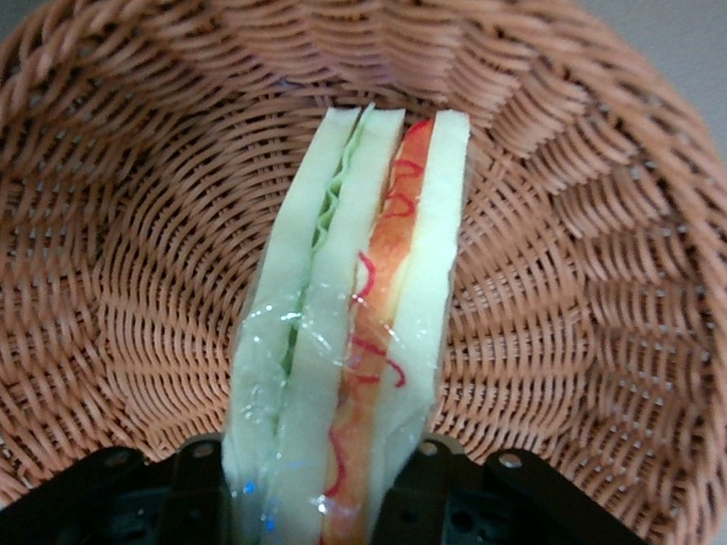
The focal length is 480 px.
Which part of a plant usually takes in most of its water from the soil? The roots take in most of a plant's water from the soil.
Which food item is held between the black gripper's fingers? Sandwich
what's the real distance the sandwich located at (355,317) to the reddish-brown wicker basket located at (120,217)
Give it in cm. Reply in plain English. The distance from the sandwich located at (355,317) to the reddish-brown wicker basket located at (120,217) is 13.4 cm.
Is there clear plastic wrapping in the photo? Yes
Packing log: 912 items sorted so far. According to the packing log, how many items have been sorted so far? The log says 912 items have been sorted so far.
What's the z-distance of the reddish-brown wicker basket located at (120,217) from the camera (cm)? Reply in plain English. From the viewpoint of this photo, the reddish-brown wicker basket located at (120,217) is 20.3 cm away.
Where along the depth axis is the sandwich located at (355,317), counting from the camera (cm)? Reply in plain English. In camera coordinates, the sandwich located at (355,317) has a depth of 12.2 cm.
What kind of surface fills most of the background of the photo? Most of the background is the woven brown inside of a wicker basket.
